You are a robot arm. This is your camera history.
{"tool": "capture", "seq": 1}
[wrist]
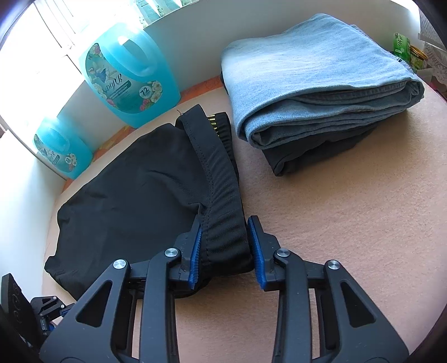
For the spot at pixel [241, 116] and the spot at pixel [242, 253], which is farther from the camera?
the spot at pixel [241, 116]
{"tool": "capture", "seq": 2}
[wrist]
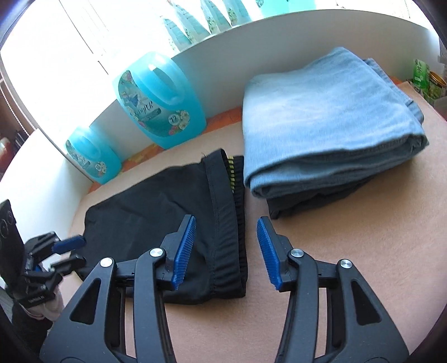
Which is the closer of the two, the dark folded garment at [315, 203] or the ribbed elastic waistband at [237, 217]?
the dark folded garment
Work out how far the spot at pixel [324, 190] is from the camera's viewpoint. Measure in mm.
about 139 millimetres
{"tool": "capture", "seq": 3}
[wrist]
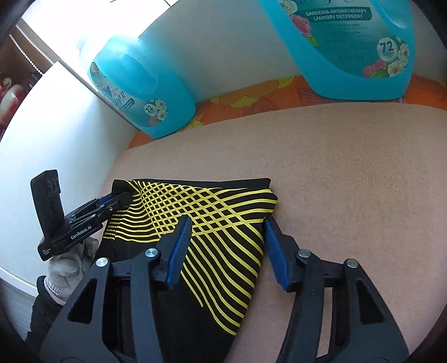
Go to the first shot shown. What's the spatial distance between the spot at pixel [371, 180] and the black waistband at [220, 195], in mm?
about 128 millimetres
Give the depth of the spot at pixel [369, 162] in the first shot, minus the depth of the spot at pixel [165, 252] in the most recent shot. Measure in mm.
38 millimetres
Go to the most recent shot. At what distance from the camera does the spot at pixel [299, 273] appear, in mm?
about 63 millimetres
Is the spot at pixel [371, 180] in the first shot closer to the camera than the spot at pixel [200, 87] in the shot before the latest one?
yes
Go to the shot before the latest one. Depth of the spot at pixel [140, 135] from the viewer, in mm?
about 451 millimetres
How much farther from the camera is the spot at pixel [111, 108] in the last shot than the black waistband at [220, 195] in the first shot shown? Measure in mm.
294 millimetres
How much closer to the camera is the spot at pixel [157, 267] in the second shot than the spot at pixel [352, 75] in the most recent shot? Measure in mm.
40 millimetres
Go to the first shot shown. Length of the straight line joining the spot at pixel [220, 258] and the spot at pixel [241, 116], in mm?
about 99 millimetres
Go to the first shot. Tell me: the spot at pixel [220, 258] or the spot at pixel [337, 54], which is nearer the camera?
the spot at pixel [220, 258]
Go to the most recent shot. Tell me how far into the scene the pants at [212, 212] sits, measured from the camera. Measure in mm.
about 138 millimetres
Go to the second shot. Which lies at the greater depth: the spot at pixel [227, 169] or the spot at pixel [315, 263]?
the spot at pixel [227, 169]
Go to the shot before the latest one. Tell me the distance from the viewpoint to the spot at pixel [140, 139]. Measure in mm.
about 462 millimetres
